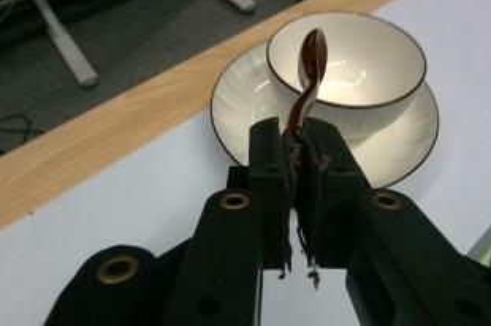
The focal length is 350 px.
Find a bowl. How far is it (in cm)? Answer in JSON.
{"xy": [350, 65], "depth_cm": 29.3}
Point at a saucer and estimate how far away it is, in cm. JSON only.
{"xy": [398, 149], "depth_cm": 26.3}
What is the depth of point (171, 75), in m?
0.386
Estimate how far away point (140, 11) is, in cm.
160.3
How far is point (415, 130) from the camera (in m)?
0.267
